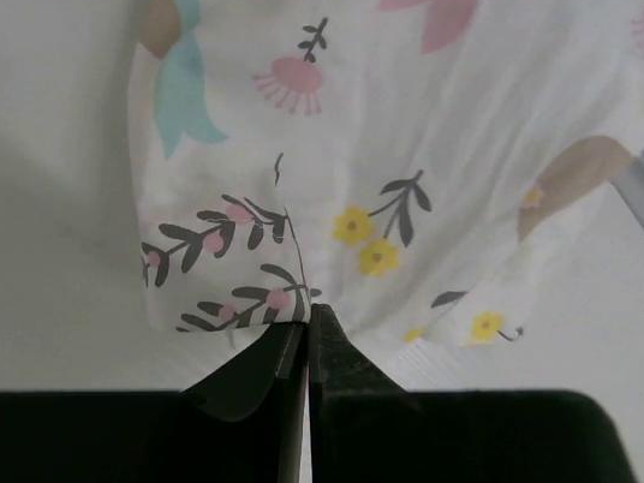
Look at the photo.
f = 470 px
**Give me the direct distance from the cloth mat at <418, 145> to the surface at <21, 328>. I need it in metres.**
Approx. 0.140m

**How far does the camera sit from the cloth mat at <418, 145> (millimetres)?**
Approx. 155mm

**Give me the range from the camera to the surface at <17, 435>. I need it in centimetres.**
Approx. 3.2cm

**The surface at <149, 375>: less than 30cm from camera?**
Yes

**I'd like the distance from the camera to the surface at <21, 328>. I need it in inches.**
Approx. 5.8in

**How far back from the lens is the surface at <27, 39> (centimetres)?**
Approx. 14.0cm

